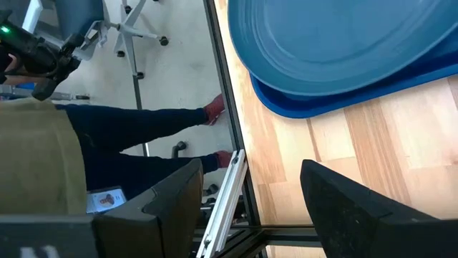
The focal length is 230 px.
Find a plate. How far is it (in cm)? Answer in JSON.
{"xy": [318, 47], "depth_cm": 27.6}
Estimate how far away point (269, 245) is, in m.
0.300
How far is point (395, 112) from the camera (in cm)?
23.5
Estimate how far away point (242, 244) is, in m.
0.288
